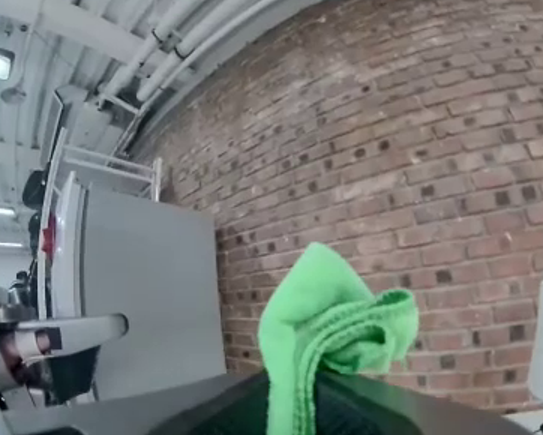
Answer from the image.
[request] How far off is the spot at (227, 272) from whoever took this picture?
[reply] Maybe 96.8 cm.
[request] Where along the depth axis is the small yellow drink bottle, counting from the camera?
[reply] I can't answer that: there isn't a small yellow drink bottle in the photo.
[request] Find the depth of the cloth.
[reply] About 9.2 cm.
